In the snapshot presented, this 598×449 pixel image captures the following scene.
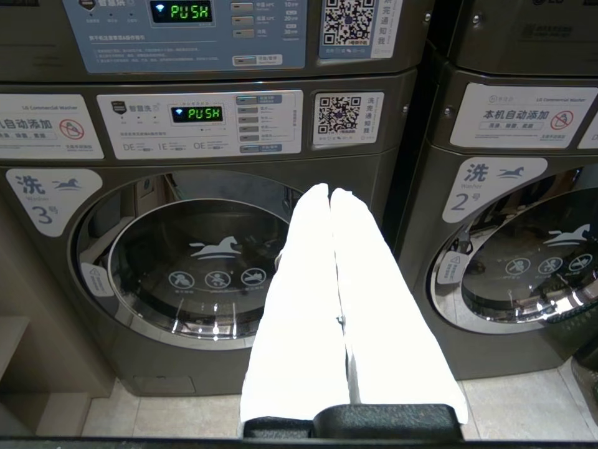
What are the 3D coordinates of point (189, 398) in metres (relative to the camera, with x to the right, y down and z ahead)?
(-0.325, 0.516, 1.213)

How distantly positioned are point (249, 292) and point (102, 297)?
0.306 meters

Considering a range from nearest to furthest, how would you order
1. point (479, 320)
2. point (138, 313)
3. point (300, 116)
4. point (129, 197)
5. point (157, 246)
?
point (300, 116), point (129, 197), point (157, 246), point (138, 313), point (479, 320)

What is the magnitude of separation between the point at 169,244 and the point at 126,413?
69.7 centimetres

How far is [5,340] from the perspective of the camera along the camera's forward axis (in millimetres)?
884

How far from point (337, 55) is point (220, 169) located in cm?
24.4

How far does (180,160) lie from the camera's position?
62.6 centimetres

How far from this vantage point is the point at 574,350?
122.9 centimetres

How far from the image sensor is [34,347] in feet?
3.282

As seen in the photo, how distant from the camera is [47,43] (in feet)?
1.614

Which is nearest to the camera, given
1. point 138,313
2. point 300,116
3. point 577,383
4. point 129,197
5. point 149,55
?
point 149,55

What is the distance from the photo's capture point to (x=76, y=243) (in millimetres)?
743

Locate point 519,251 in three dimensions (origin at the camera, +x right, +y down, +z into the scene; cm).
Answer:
(46.8, 5.6, 87.6)

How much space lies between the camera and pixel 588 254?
0.908 metres

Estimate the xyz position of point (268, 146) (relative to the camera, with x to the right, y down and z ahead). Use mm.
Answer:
(-46, -117, 626)

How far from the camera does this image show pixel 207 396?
1.216 meters

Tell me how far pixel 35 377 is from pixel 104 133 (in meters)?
0.881

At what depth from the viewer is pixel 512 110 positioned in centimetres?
62.0

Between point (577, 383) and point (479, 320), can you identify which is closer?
point (479, 320)

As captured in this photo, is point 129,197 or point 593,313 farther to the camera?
point 593,313

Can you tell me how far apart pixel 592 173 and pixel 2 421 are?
1.282m

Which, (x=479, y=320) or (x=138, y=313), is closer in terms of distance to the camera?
(x=138, y=313)

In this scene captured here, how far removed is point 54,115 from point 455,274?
79.3cm
